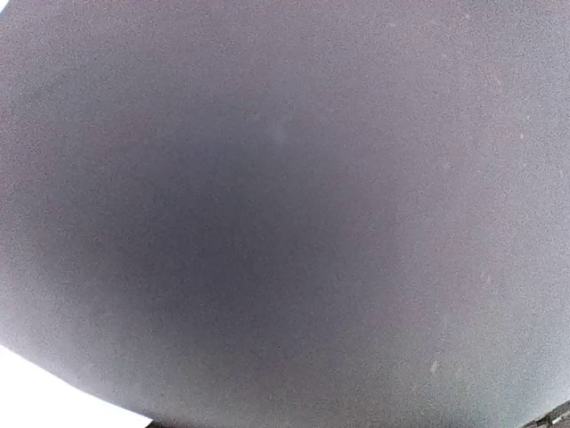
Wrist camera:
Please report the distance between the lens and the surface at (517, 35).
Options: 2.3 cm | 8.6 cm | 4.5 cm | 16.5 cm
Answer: 4.5 cm
